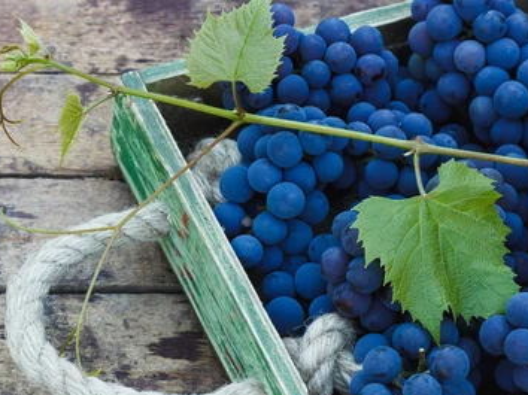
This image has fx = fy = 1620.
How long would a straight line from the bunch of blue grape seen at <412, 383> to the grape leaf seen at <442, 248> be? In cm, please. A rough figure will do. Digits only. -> 7
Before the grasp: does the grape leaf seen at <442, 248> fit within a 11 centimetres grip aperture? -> yes
